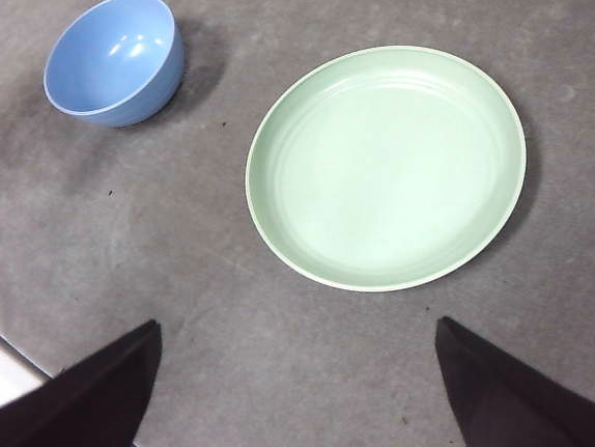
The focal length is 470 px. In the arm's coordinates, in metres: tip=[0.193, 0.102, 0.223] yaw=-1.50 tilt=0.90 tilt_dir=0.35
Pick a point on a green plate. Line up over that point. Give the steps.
Green plate: pixel (386, 166)
Where the gripper would land: (401, 410)
Error right in the image: about 0.006 m (measured parallel to the ground, though from here the point appears left of the landing spot)
Error up in the image: about 0.172 m
Image right, in the arm's axes = (cos(yaw), sin(yaw)) = (cos(-1.50), sin(-1.50)) = (0.071, -0.997)
Image up, in the arm's axes = (-sin(yaw), cos(yaw)) = (0.997, 0.071)
Move = error right * image right + error up * image up = 0.006 * (0.071, -0.997) + 0.172 * (0.997, 0.071) = (0.172, 0.006) m
Goal = tip + move = (0.193, 0.102) + (0.172, 0.006) = (0.365, 0.108) m
Distance to move = sqrt(0.172^2 + 0.006^2) = 0.172 m
Lined up before the move (within 0.02 m)? 0.172 >= 0.02, so no
